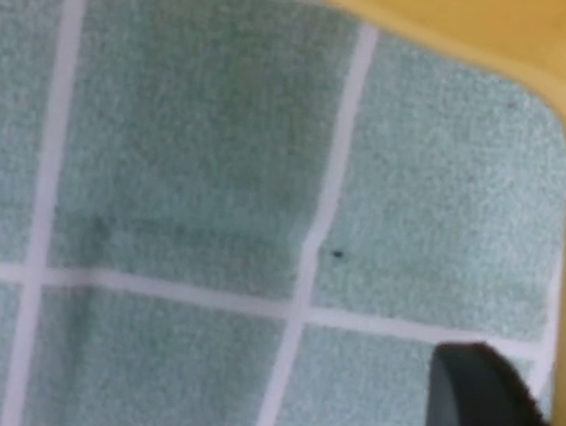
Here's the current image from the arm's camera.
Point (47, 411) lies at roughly 14.8 centimetres from the camera.
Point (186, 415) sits 15.3 centimetres from the camera.
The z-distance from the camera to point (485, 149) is 14.2 centimetres.
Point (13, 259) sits 13.7 centimetres from the camera.
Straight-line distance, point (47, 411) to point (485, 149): 7.8 centimetres.
